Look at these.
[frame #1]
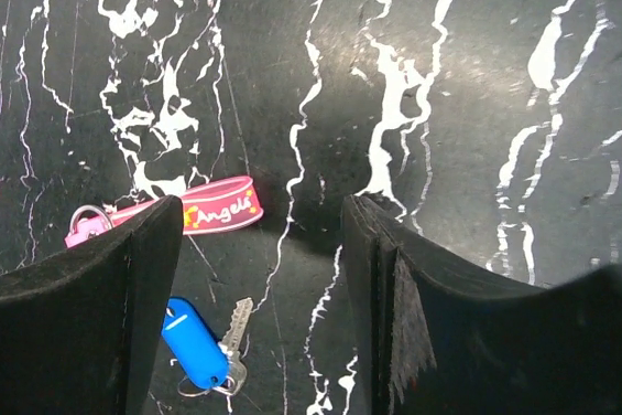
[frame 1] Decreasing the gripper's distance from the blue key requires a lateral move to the left.
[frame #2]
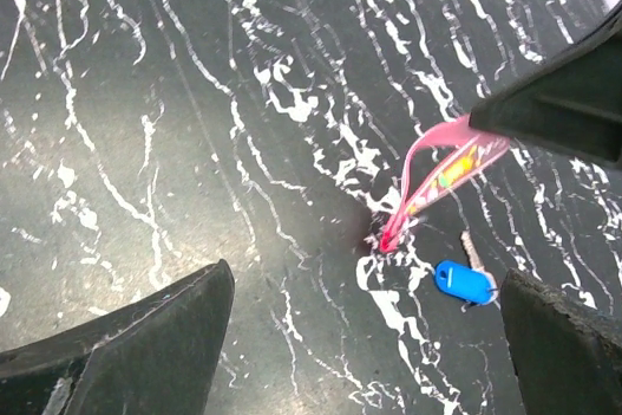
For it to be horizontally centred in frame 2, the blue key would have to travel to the left.
